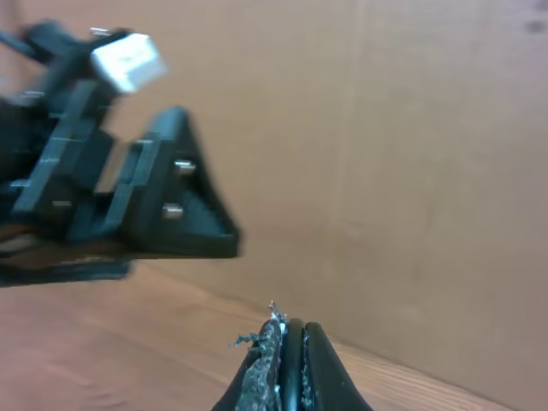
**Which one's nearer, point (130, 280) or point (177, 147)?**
point (177, 147)

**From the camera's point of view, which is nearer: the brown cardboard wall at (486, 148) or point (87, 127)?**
point (87, 127)

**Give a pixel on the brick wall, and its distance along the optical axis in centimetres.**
The camera can't see the brick wall from here.

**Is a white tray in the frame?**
nope

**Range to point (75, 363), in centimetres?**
62.1 centimetres

